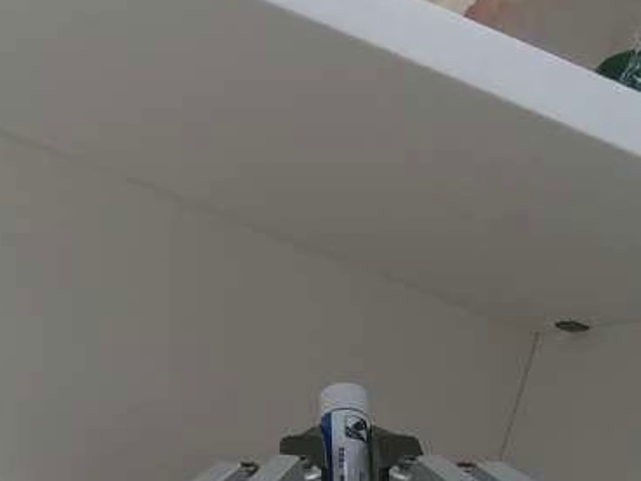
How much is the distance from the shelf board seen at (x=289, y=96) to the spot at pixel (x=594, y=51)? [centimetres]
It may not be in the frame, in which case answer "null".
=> 31.7 cm
